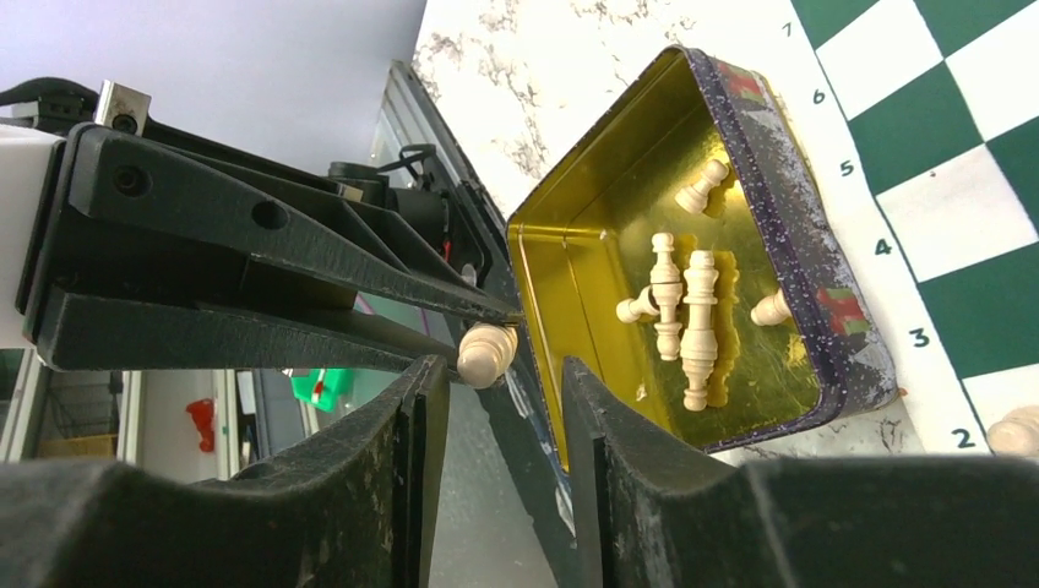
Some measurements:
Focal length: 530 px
Tell me the distance from the camera to the small cream pawn at 488,343.
Answer: ~161 millimetres
Do you know how wide the small cream pawn at 488,343 is?
Answer: ~16 millimetres
Depth reading at the board at 888,72?
Answer: ~207 millimetres
